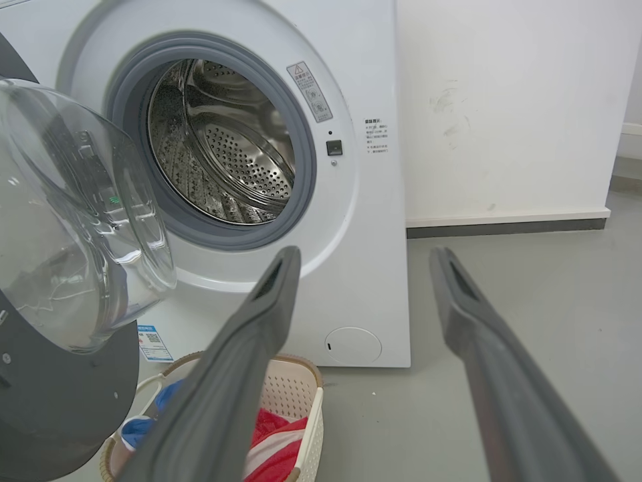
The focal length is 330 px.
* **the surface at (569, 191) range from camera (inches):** 38.1
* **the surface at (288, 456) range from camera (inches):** 21.3
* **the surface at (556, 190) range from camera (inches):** 38.4
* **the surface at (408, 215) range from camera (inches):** 44.2
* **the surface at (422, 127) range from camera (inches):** 38.7
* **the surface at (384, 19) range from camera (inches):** 15.0
